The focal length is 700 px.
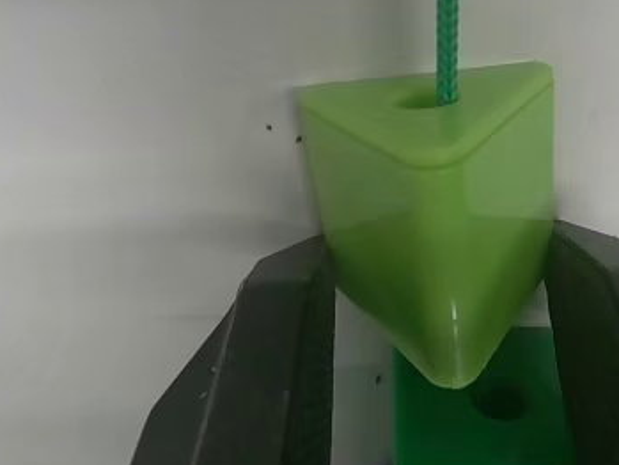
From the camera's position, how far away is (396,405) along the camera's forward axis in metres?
0.100

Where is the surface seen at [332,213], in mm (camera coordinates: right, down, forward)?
(3, -2, 90)

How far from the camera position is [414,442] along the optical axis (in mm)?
94

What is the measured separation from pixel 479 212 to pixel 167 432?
0.039 metres

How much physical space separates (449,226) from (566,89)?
3.3 cm

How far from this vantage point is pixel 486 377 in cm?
9.9

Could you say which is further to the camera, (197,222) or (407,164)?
(197,222)

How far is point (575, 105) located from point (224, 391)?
2.38 inches

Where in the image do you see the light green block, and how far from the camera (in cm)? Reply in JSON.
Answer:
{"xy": [431, 194], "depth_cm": 7.1}

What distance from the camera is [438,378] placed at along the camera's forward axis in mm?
86

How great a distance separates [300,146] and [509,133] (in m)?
0.033

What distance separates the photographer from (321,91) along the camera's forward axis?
92mm

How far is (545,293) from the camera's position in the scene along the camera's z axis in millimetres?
97

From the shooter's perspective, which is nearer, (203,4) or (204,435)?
(204,435)

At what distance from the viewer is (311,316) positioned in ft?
0.261

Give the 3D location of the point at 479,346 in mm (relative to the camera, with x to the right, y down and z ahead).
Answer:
(21, 14, 84)

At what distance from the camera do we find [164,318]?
4.56 inches
